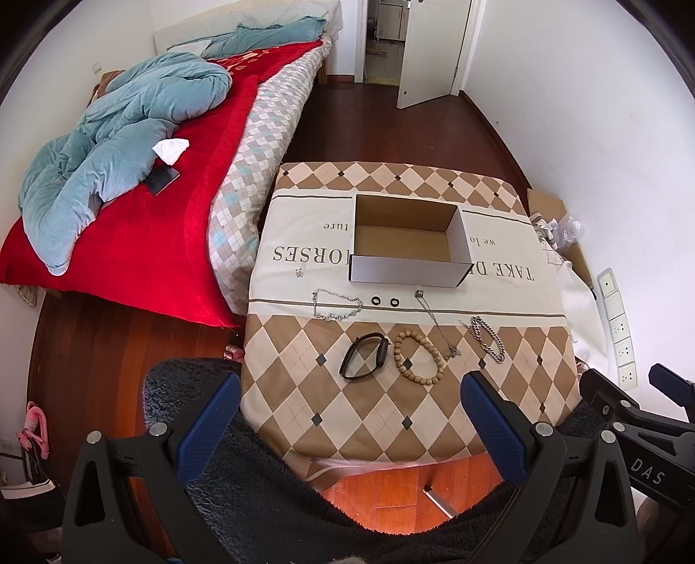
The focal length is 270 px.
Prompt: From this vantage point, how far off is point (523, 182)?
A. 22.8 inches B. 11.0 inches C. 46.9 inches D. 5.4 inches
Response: C.

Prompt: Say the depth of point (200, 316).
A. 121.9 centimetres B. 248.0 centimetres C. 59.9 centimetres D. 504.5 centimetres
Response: C.

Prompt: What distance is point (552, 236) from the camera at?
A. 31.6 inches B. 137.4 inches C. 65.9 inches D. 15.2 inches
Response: A.

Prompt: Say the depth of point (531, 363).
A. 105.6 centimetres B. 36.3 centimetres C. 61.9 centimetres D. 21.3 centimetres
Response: B.

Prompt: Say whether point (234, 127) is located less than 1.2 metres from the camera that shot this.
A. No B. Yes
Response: B.

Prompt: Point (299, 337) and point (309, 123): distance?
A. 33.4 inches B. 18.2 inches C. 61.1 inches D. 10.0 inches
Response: C.

